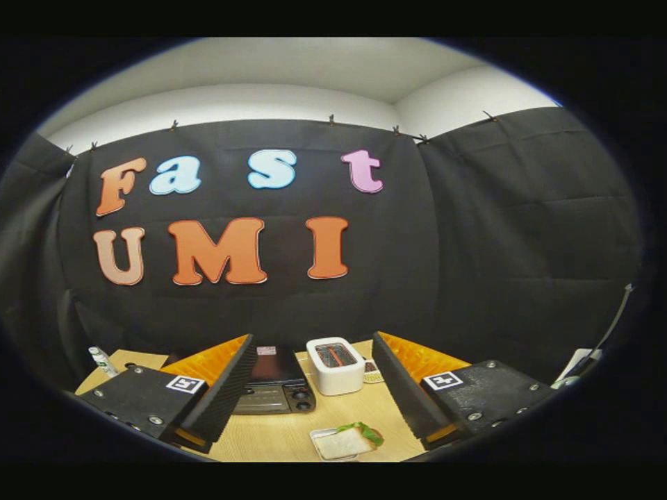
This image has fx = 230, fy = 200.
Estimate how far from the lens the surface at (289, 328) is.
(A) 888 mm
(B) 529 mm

(A)

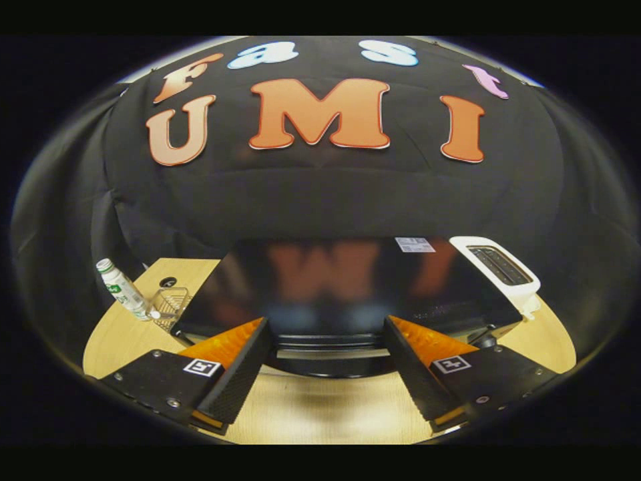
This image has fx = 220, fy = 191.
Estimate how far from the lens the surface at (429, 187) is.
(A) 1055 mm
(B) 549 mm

(B)

